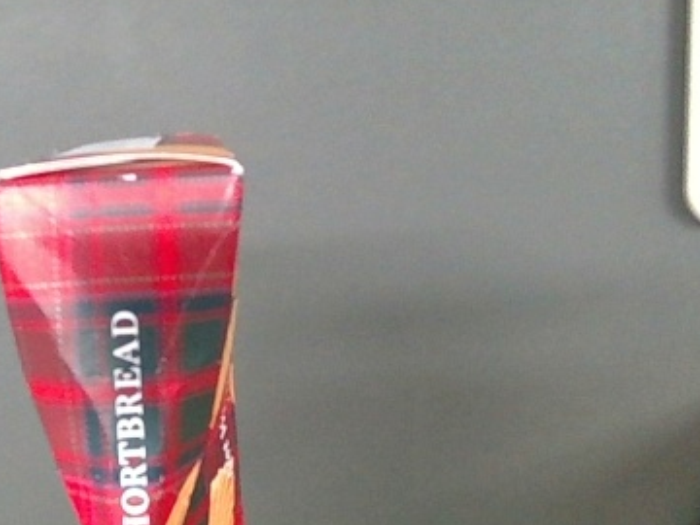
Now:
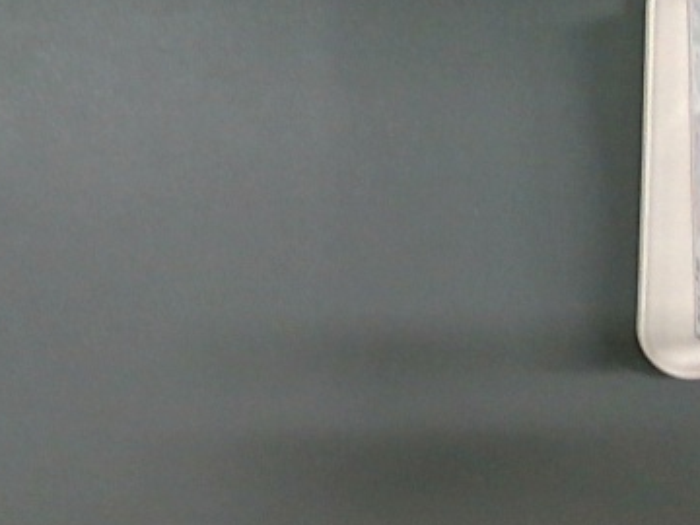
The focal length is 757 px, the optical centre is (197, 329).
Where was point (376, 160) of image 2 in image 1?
[460, 48]
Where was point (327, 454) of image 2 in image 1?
[422, 318]
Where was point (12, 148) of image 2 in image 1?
[131, 56]
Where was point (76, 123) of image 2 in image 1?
[190, 29]
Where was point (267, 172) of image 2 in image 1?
[364, 65]
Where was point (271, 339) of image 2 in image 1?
[371, 218]
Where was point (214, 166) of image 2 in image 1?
[317, 62]
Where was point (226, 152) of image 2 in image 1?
[327, 49]
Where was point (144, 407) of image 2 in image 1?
[259, 289]
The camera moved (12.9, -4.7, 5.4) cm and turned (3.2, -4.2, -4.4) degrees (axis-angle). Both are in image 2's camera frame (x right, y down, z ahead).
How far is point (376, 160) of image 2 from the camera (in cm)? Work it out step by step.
In image 1: (460, 48)
Lens distortion: small
With the camera's turn undone = (460, 48) rotated by (-3.2, 4.2, 4.4) degrees = (538, 111)
Disparity in x = 538 - 376 = 162 px
Pixels from centre = 538 - 197 = 341 px
Depth = (focal length · move right - pixels from centre · move ahead) / disparity = (757 · 12.9 - 341 · 5.4) / 162 = (9765.3 - 1841.4) / 162 = 7923.9 / 162 = 48.9 cm
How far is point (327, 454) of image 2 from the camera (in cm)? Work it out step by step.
In image 1: (422, 318)
Lens distortion: small
With the camera's turn undone = (422, 318) rotated by (-3.2, 4.2, 4.4) degrees = (483, 380)
Disparity in x = 483 - 327 = 156 px
Pixels from centre = 483 - 197 = 286 px
Depth = (focal length · move right - pixels from centre · move ahead) / disparity = (757 · 12.9 - 286 · 5.4) / 156 = (9765.3 - 1544.4) / 156 = 8220.9 / 156 = 52.7 cm
